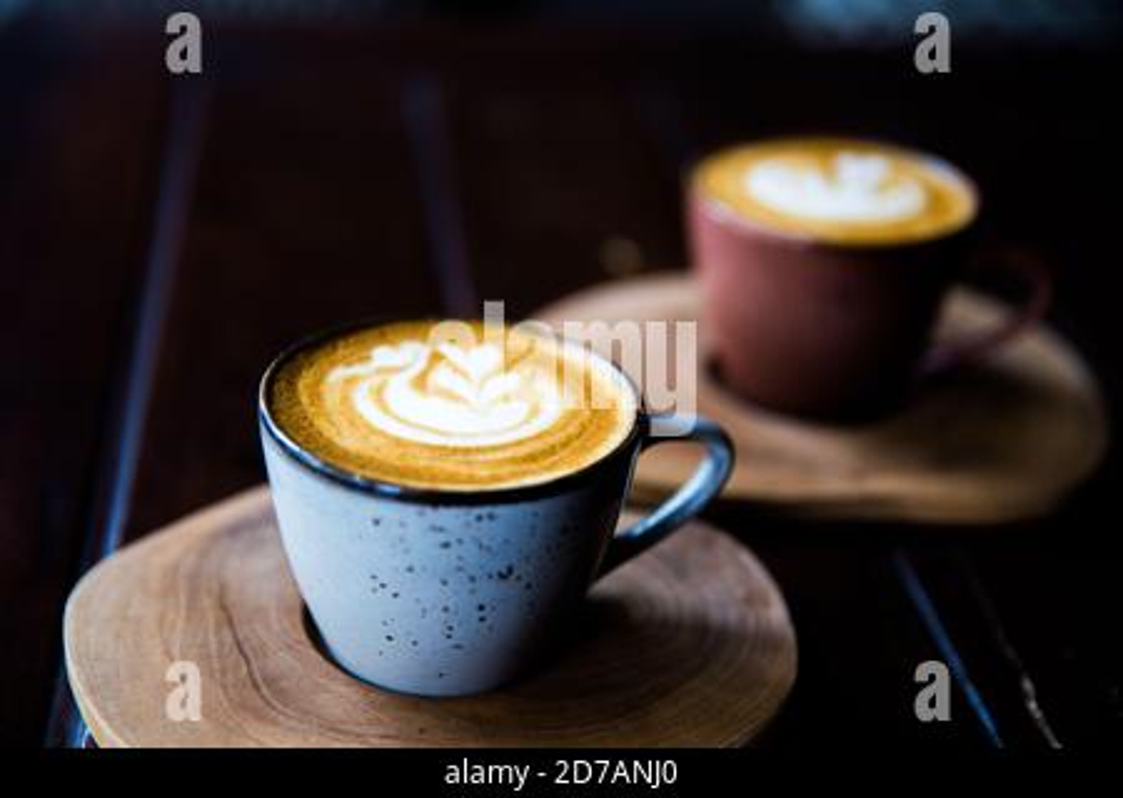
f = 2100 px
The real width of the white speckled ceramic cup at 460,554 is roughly 0.091 m.
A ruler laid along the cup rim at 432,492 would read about 0.084 m.
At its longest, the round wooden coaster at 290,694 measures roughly 0.181 m.
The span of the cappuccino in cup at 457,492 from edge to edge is 0.089 m.
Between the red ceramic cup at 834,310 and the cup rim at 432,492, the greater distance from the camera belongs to the red ceramic cup.
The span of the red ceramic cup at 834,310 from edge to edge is 0.087 m.
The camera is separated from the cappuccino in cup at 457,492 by 0.471 m.
